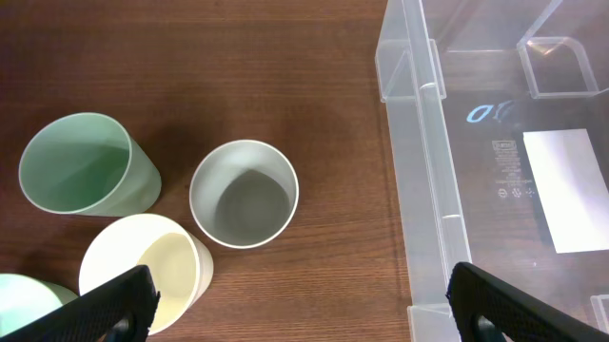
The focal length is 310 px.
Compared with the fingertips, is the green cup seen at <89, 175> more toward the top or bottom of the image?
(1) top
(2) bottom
1
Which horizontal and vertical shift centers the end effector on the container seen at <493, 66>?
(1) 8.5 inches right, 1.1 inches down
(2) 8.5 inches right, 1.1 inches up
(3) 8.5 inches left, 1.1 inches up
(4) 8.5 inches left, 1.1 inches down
2
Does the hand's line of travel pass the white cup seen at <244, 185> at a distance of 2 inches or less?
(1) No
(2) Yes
1
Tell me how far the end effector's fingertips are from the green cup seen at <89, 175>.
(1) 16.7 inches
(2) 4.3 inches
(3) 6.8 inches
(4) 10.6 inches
4
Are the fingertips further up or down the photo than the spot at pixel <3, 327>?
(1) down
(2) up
2
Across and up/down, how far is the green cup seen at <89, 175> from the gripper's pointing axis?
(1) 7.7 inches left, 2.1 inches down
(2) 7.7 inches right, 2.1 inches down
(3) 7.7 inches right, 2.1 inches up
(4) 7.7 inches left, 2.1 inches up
1
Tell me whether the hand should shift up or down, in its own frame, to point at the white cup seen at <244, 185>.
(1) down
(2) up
1
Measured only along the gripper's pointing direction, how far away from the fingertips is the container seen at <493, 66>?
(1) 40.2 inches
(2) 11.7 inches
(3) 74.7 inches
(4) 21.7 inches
2
